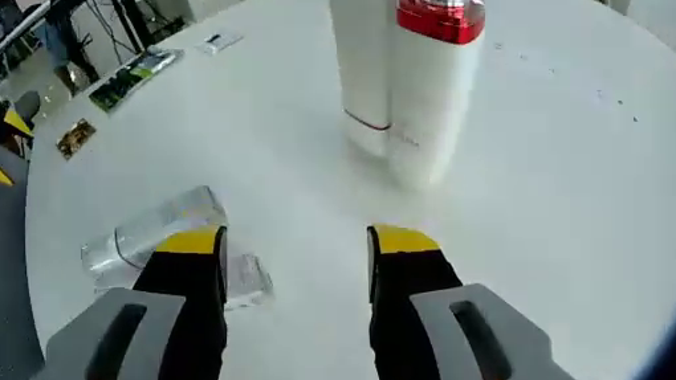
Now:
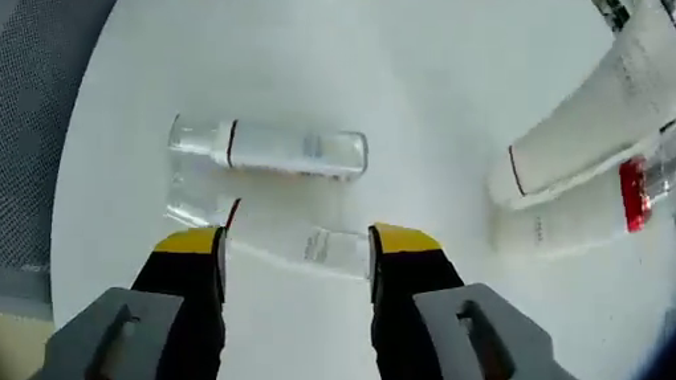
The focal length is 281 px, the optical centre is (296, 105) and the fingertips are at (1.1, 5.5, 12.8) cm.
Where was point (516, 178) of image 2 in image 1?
[367, 125]
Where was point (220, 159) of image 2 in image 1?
[119, 260]
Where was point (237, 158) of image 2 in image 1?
[131, 251]
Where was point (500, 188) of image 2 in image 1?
[367, 144]
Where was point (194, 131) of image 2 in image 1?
[93, 248]
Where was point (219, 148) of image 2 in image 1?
[113, 250]
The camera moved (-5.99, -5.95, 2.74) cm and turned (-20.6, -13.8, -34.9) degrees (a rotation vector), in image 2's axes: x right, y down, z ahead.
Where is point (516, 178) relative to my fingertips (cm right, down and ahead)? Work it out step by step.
Match in image 1: (367, 125)
Lens distortion: too large to triangulate
Depth: about 14.7 cm
Right of the camera: about 15.4 cm
Down from the camera: about 5.1 cm
Offset = (right, down, depth) - fingertips = (15.4, 5.1, 14.7) - (1.1, 5.5, 12.8) = (14.3, -0.4, 1.9) cm
If I closed now, would that point be between the fingertips? no
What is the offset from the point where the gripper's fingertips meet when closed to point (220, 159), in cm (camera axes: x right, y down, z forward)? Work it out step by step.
Match in image 1: (119, 260)
Lens distortion: large, but it mostly cancels out here
Without the rotation = (119, 260) rotated by (20.6, 13.8, 34.9) degrees = (188, 55)
Parallax in y = 55 - 159 = -104 px
Pixels from centre = 55 - 105 = -50 px
Depth = (focal length * move down - pixels from centre * move ahead) / parallax = (281 * (-5.95) - (-50) * 2.74) / (-104) = (-1671.95 - (-137)) / (-104) = -1534.95 / (-104) = 14.8 cm
Right of the camera = (x - centre x) * depth / focal length = (220 - 296) * 14.8 / 281 = -4.0 cm
Down from the camera = (y - centre y) * depth / focal length = (159 - 105) * 14.8 / 281 = 2.8 cm
Offset = (right, down, depth) - fingertips = (-4.0, 2.8, 14.8) - (1.1, 5.5, 12.8) = (-5.1, -2.7, 2.0) cm
If I closed now, would that point be between the fingertips? no
